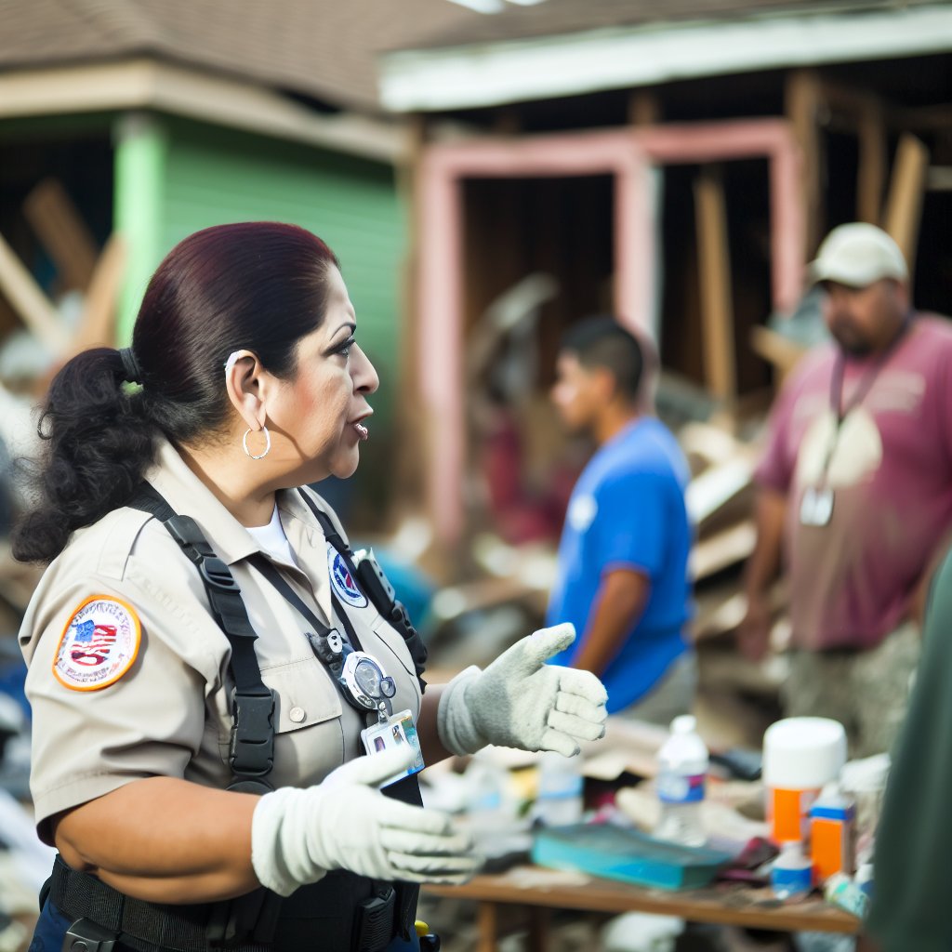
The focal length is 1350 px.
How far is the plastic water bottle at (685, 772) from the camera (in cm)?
361.1
